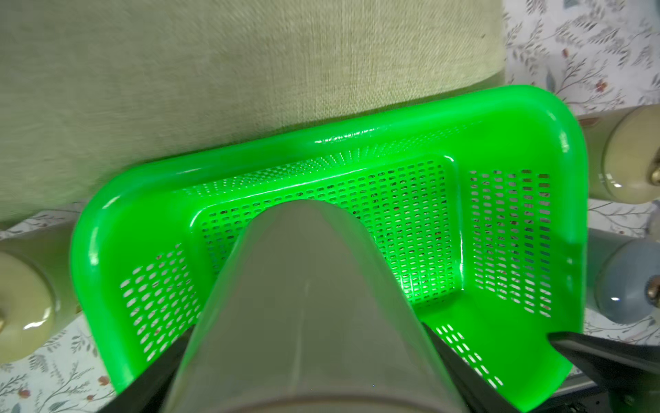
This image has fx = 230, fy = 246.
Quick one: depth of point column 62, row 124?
4.9in.
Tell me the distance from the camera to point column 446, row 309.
11.4in.
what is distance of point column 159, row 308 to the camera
7.7in.
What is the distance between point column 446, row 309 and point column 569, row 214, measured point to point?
6.4in.
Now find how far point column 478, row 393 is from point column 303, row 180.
7.8in.
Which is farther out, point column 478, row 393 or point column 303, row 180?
Point column 303, row 180.
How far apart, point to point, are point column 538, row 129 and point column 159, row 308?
12.8in.
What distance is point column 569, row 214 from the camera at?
7.1in.
